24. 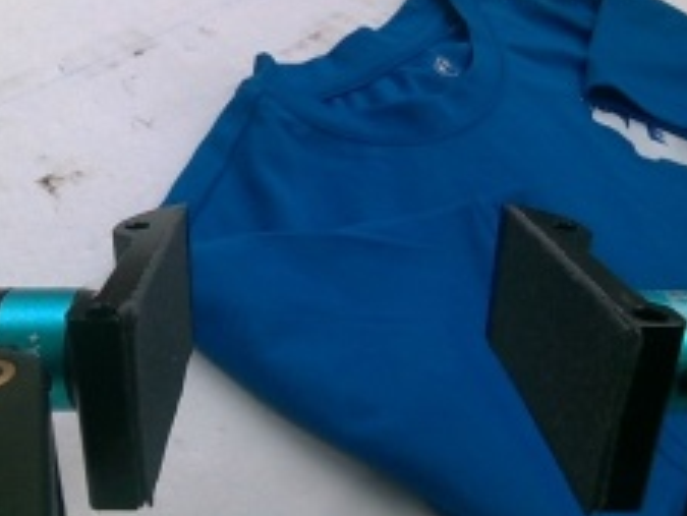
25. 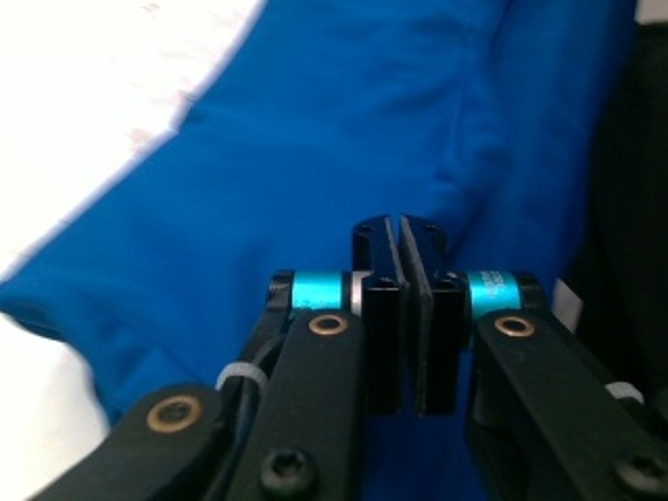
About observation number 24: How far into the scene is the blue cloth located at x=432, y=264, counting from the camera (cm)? 20.2 centimeters
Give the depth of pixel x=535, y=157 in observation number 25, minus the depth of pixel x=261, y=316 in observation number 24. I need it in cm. -3.2 centimeters
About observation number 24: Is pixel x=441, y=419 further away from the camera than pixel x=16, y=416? yep
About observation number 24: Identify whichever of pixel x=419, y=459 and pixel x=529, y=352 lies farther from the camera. pixel x=419, y=459
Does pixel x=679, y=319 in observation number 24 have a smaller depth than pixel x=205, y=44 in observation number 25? yep
